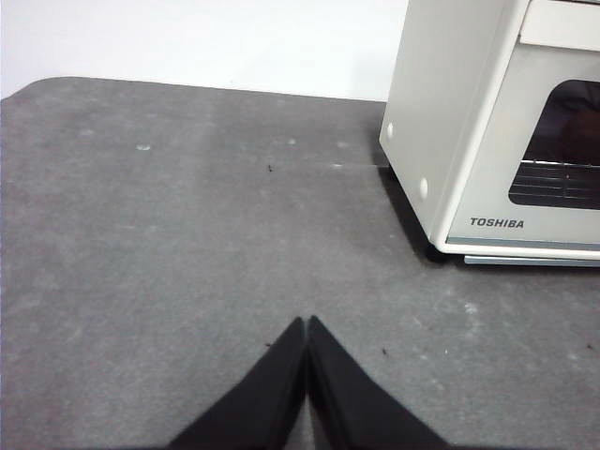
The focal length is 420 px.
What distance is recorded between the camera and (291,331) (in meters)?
0.110

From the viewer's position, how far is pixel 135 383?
0.777 ft

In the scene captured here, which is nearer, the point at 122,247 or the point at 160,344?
the point at 160,344

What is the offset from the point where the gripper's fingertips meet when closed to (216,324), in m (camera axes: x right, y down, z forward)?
(-0.060, 0.035, 0.155)

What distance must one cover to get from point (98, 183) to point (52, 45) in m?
0.381

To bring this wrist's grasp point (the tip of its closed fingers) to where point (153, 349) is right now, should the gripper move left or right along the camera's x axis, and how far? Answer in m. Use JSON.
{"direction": "left", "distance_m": 0.094}

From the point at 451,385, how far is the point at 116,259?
0.250 m

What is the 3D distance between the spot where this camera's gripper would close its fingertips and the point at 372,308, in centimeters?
19.1

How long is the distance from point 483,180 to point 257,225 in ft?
0.622

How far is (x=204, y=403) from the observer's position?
231 mm

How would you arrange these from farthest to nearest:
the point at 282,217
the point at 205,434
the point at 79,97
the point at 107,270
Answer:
the point at 79,97
the point at 282,217
the point at 107,270
the point at 205,434

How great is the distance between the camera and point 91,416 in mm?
219

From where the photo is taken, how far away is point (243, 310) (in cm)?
29.1

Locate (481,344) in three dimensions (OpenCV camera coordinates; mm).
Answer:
(118, 80, 289)

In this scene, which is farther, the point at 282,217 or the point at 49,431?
the point at 282,217

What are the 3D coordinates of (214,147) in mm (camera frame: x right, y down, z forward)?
(-111, -93, 509)

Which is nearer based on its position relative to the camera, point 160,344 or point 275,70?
point 160,344

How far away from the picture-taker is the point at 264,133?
22.20 inches

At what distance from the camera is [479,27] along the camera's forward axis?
0.870ft

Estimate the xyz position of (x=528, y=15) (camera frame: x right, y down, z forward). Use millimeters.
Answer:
(120, -114, 232)

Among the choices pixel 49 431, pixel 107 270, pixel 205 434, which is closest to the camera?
pixel 205 434

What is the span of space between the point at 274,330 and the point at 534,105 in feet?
0.711

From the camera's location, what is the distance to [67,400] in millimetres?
224

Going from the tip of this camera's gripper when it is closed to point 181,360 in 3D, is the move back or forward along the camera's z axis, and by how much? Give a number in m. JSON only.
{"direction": "forward", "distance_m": 0.129}

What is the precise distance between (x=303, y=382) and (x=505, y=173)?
242 mm

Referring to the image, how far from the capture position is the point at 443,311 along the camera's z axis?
0.312m

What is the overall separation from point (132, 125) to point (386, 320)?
1.356ft
